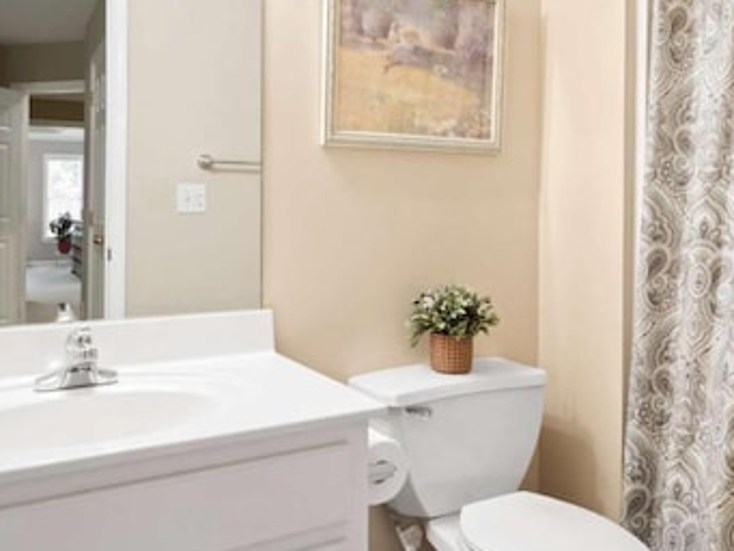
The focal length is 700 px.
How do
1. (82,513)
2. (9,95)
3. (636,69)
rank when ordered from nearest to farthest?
(82,513), (9,95), (636,69)

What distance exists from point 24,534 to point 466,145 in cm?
141

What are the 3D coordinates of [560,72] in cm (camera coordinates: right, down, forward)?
(58, -61, 201)

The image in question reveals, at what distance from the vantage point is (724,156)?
63.2 inches

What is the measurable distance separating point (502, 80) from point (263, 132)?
2.45 ft

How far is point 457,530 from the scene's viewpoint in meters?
1.73

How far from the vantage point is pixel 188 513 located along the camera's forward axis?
1.14 metres

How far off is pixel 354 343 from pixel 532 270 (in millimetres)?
641

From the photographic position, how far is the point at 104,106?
157cm

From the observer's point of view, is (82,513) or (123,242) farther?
(123,242)

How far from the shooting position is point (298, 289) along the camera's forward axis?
5.87ft

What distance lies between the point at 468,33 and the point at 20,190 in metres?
1.22

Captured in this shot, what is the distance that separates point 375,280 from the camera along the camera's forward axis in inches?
74.4

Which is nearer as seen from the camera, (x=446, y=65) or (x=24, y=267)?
(x=24, y=267)

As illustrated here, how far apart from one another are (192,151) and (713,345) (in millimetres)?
1328

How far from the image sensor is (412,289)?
76.7 inches

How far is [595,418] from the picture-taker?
197 centimetres

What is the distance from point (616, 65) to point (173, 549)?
154 centimetres

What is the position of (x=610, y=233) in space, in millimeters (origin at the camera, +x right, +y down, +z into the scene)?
(672, -117, 1874)

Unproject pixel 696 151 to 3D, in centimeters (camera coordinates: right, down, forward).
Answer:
(82, -31, 166)

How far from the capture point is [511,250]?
210cm

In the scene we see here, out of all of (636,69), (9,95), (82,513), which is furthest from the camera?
(636,69)

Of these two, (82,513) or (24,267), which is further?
(24,267)
